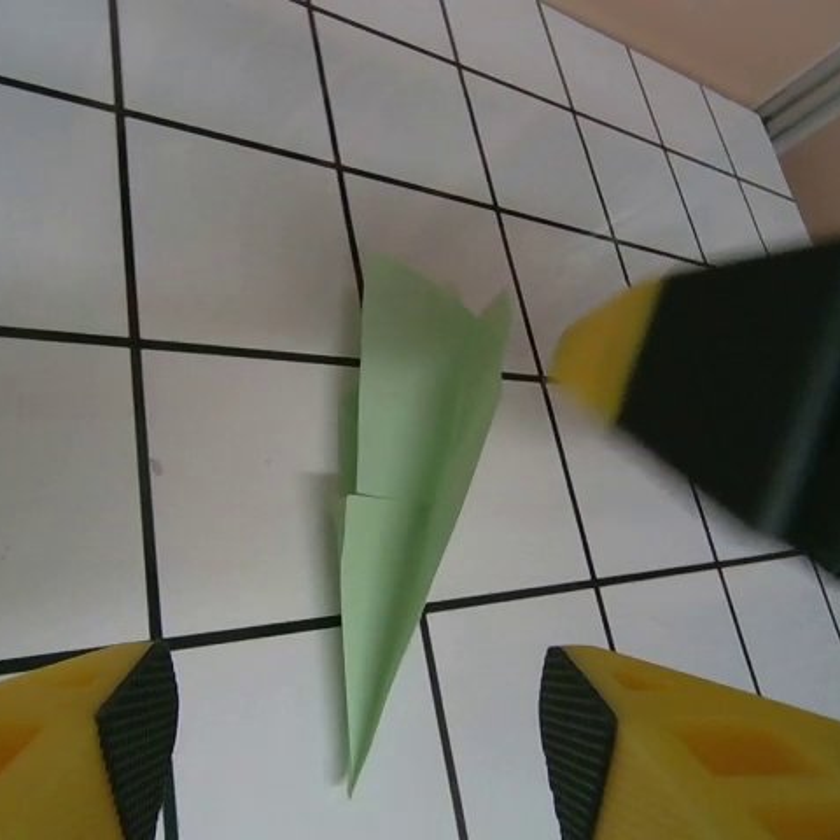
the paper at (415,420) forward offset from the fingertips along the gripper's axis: 19.1cm.
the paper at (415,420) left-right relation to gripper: Right.
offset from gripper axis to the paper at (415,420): Right by 2.5cm, then down by 5.5cm.
